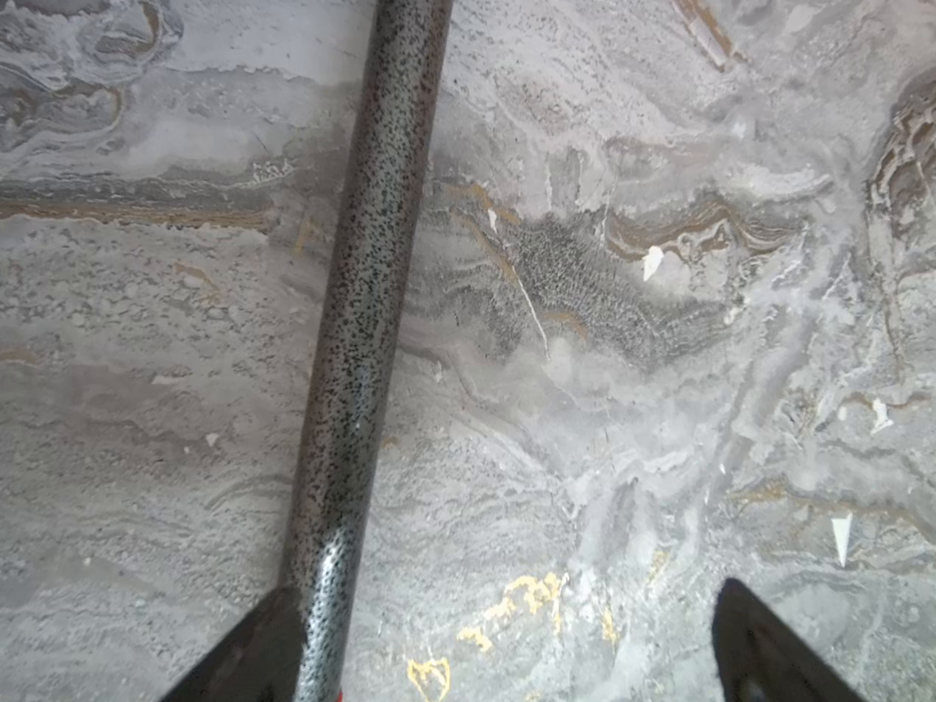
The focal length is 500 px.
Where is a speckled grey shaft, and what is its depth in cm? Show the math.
Pixel: (408, 26)
Endpoints: (327, 290), (402, 302)
Size in pixels = sqrt((402 - 327)^2 + (302 - 290)^2) = 76 px
Physical size: about 2.0 cm
Depth = focal length * physical size / size in pixels = 500 * 2.0 / 76 = 13.2 cm
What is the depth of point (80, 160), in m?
0.146
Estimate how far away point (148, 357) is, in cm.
14.8
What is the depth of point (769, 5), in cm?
19.7
